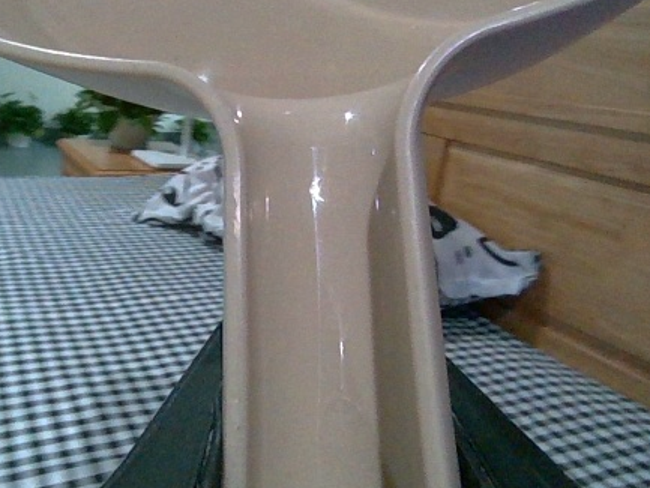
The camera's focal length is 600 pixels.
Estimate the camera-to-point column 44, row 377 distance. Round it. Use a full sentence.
The camera is separated from point column 44, row 377 by 59 cm.
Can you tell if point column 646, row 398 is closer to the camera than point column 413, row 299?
No
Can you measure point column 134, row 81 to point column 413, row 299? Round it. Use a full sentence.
In the real scene, point column 134, row 81 and point column 413, row 299 are separated by 6 cm, point to point.
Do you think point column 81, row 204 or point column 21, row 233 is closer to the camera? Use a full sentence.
The nearer to the camera, of point column 81, row 204 and point column 21, row 233, is point column 21, row 233.
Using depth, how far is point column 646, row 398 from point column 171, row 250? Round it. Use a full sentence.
A string stretched from point column 646, row 398 to point column 171, row 250 would measure 72 cm.
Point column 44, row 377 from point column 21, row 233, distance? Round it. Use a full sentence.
distance from point column 44, row 377 to point column 21, row 233 is roughly 51 cm
